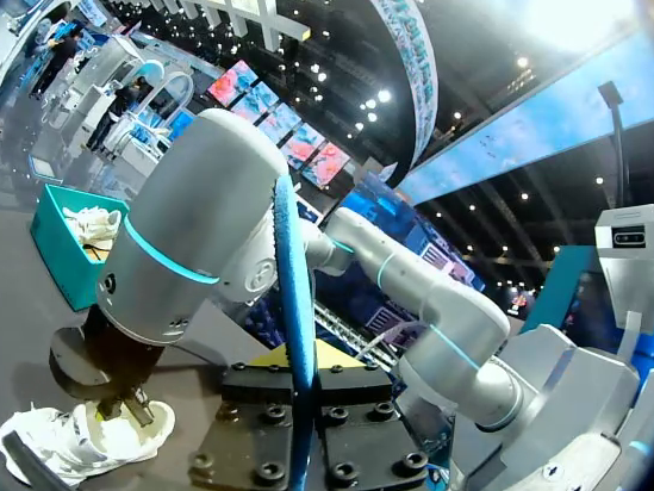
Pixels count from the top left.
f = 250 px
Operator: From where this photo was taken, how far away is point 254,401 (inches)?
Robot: Its depth is about 2.8in.
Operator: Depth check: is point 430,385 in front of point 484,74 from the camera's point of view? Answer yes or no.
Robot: Yes
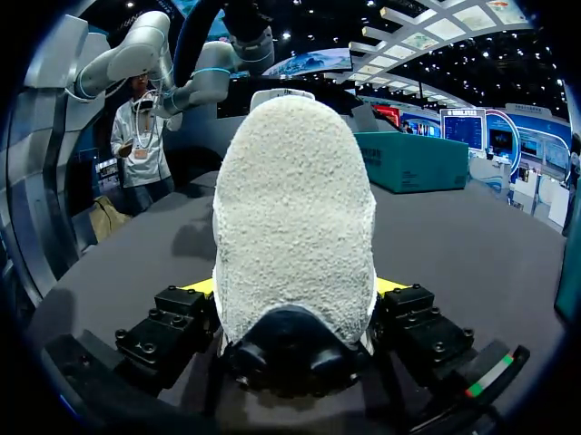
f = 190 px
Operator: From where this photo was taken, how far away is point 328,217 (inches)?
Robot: Its depth is about 2.6in.
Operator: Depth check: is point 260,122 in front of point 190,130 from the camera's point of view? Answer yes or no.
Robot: Yes
